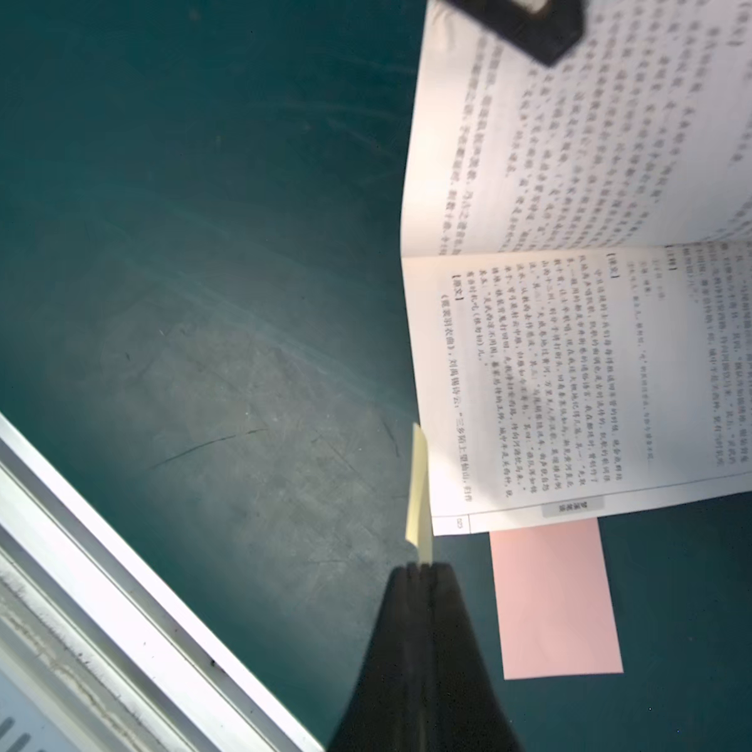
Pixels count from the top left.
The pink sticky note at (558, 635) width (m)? I'd put it at 0.057 metres.
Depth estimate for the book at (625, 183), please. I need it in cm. It's about 15.4 centimetres away.
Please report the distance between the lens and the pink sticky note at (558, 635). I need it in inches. Depth: 8.4 inches.
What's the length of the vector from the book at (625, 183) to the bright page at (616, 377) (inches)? Straight line: 3.5 inches.
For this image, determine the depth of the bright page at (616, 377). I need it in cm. Maybe 20.5 centimetres.
